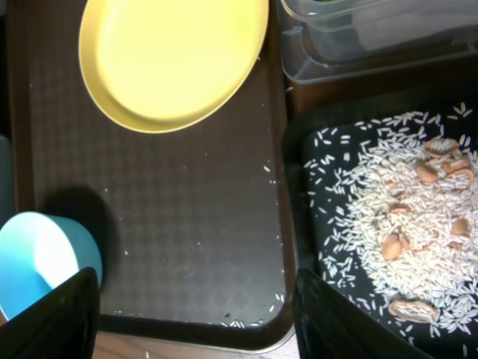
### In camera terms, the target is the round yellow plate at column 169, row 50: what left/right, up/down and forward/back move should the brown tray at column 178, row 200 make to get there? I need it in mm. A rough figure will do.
left 8 / up 138 / forward 4

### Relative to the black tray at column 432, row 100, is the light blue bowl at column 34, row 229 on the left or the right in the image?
left

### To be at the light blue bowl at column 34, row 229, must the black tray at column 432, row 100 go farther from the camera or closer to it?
farther

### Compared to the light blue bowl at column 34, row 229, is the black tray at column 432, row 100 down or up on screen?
up

